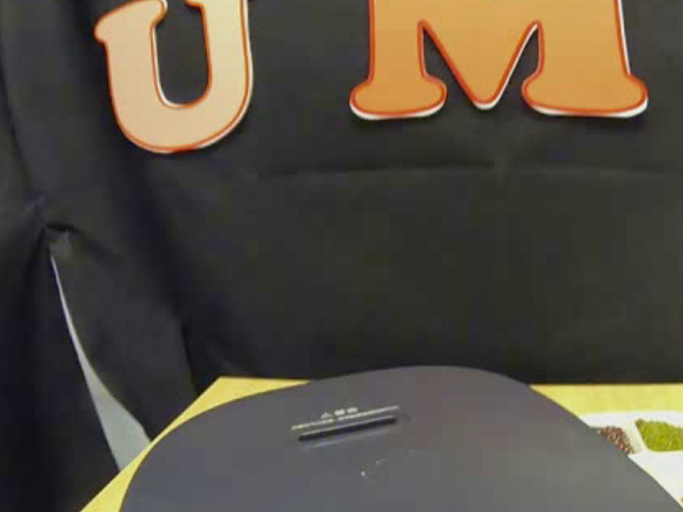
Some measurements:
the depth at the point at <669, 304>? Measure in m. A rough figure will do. 0.57
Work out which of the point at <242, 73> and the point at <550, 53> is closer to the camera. point at <550, 53>
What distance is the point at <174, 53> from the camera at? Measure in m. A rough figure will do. 0.72
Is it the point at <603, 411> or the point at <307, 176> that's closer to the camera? point at <603, 411>
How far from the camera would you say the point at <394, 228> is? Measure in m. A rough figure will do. 0.67
